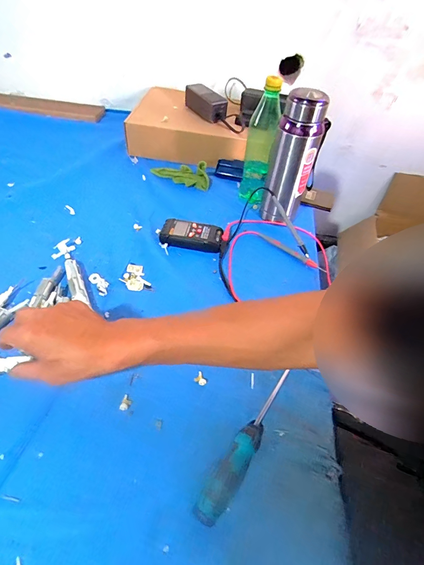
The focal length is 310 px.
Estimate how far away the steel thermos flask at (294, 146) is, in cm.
57.6
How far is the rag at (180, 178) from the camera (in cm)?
71.8
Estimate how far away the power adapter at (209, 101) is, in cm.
80.2
